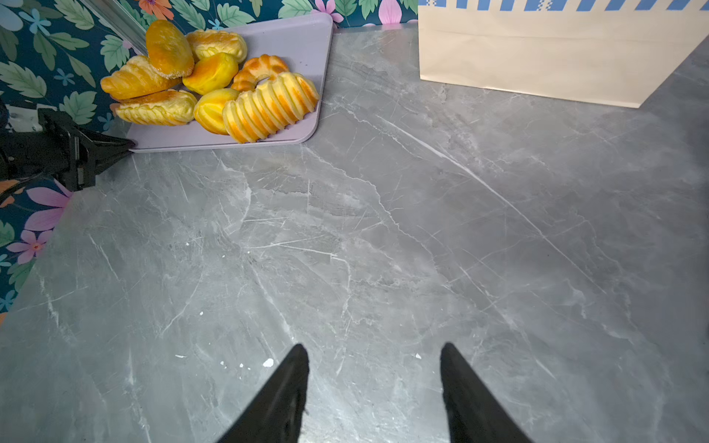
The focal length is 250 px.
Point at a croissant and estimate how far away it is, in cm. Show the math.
Pixel: (267, 108)
Edge pixels: (226, 129), (313, 84)
Size in pixels = sqrt((313 - 226)**2 + (129 - 84)**2) = 98 px
Physical size ~ 14.6 cm
Distance = focal length * physical size / size in pixels = 250 * 14.6 / 98 = 37.2 cm
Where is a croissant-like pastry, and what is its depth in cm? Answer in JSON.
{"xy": [136, 80], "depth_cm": 41.3}
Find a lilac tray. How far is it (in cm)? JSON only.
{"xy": [296, 39], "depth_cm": 48.1}
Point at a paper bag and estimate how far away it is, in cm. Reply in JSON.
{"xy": [596, 51], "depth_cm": 26.9}
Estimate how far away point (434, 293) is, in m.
0.28
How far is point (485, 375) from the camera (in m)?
0.25
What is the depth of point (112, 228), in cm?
41.5
